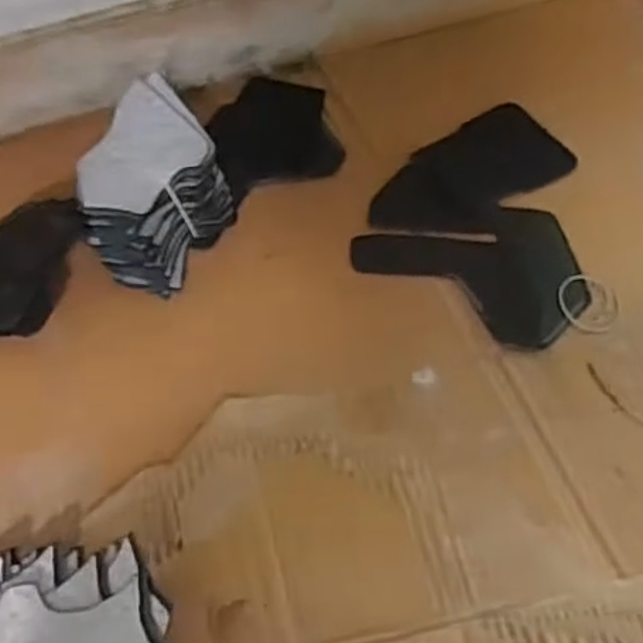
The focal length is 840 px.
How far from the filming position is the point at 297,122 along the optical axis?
2.519ft

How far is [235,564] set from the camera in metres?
0.55

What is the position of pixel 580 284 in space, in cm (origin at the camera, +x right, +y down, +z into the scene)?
(20.7, -3.0, 67.7)

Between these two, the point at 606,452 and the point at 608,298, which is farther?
the point at 608,298

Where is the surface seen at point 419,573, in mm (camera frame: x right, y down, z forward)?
(64, 166, 563)

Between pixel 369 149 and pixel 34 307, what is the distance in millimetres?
326

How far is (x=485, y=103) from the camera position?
784 millimetres

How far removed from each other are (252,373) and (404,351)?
117mm

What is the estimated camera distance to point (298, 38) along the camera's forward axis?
0.76 m

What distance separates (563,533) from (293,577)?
18.8cm

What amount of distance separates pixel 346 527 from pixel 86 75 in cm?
41.9

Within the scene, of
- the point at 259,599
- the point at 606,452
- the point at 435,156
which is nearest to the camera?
the point at 259,599

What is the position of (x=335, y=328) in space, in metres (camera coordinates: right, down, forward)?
(0.011, 0.005, 0.648)

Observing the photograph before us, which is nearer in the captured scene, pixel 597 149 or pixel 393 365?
pixel 393 365

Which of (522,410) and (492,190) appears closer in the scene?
(522,410)

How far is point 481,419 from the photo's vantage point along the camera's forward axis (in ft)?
2.04

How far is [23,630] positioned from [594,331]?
0.46m

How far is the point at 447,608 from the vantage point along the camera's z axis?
0.55 metres

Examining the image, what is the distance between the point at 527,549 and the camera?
579mm

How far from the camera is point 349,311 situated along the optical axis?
0.66m

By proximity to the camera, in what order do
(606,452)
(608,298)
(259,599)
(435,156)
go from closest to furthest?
(259,599)
(606,452)
(608,298)
(435,156)

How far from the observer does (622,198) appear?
0.72 metres

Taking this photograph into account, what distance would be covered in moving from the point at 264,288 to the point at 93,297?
0.14 metres
